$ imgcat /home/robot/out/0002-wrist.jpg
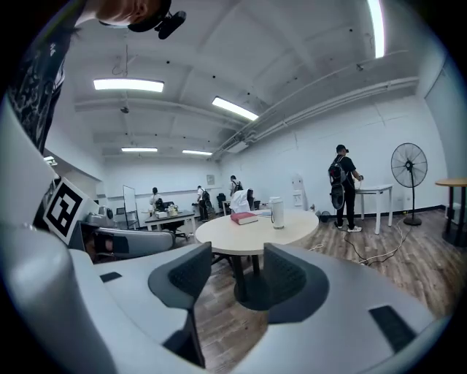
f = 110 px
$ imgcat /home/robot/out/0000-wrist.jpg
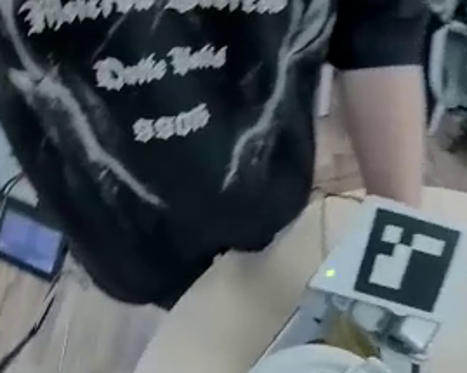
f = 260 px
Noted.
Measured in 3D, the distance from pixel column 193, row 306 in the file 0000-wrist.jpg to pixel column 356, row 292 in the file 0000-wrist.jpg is 0.24 meters.
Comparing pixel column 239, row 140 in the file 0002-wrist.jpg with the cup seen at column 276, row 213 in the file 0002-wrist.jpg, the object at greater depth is pixel column 239, row 140 in the file 0002-wrist.jpg.
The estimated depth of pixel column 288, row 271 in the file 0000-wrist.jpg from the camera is 0.34 meters.
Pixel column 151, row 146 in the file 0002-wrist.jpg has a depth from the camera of 3.74 meters.
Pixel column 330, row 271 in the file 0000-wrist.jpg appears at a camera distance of 0.16 meters.
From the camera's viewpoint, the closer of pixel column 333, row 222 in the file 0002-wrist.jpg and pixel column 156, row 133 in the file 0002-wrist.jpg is pixel column 333, row 222 in the file 0002-wrist.jpg.
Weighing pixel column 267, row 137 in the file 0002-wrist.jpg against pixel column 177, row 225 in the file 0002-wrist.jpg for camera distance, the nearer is pixel column 177, row 225 in the file 0002-wrist.jpg.
